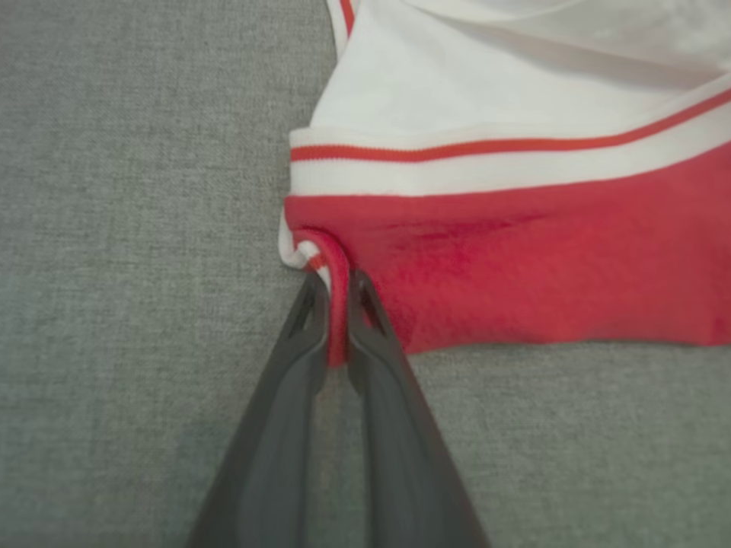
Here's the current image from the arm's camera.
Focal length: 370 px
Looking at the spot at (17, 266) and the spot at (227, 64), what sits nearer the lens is the spot at (17, 266).
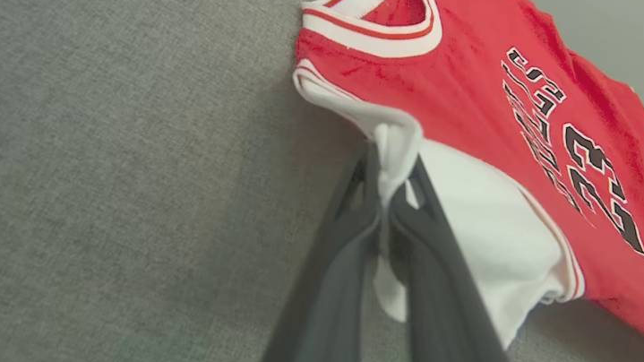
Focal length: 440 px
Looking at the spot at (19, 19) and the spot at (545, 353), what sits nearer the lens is the spot at (19, 19).
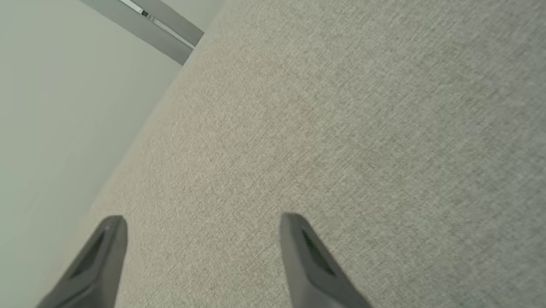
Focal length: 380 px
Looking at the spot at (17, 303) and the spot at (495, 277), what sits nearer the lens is the spot at (495, 277).
